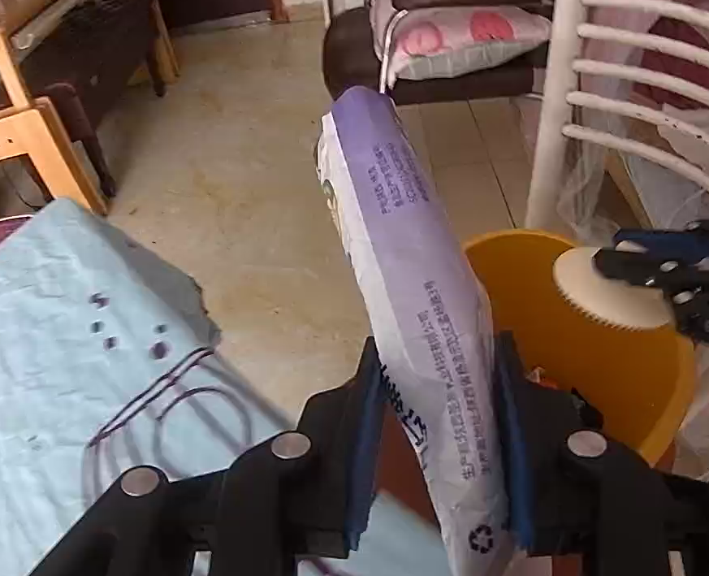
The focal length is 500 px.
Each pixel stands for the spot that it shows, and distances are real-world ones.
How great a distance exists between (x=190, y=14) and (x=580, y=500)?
114.74 inches

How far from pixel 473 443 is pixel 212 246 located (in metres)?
1.359

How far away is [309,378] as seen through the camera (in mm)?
1087

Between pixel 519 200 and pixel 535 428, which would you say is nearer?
pixel 535 428

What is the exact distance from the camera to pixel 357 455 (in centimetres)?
8.6

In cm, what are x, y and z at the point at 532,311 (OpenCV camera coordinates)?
(17.4, 2.5, 47.1)

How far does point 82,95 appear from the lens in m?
1.274

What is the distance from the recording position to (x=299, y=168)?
5.096ft

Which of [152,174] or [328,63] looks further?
[152,174]

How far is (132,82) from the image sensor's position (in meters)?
2.083

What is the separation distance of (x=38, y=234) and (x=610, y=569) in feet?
1.283

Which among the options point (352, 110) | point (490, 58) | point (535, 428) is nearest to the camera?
point (535, 428)

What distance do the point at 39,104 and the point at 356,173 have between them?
1476 millimetres

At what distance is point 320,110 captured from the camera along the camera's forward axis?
175.8 cm

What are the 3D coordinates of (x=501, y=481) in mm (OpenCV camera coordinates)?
(29, 41, 96)

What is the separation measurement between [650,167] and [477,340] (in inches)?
39.88

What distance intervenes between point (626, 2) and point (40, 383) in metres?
0.522

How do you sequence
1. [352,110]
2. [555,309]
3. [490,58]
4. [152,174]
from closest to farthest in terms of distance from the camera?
[352,110], [555,309], [490,58], [152,174]

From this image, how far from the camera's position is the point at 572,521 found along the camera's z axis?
0.218ft

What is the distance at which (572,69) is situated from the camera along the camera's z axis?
1.344 ft

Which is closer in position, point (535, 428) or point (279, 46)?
point (535, 428)

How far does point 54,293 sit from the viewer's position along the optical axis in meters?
0.285

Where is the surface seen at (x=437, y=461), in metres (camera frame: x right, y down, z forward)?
(0.016, 0.036, 0.098)
